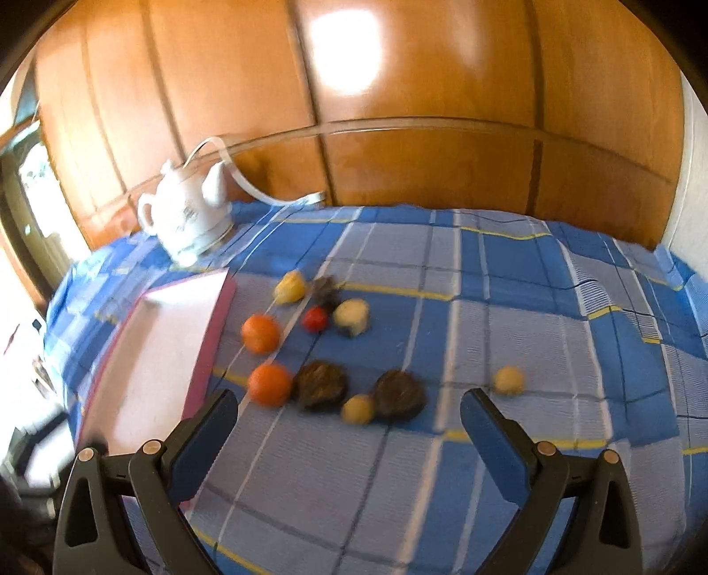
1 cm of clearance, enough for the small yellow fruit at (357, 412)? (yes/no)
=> no
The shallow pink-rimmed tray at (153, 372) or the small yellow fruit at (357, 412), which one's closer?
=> small yellow fruit
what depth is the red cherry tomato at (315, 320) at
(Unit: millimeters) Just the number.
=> 278
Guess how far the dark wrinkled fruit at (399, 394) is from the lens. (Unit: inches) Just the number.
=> 7.9
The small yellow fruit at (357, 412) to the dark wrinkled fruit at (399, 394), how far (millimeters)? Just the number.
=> 35
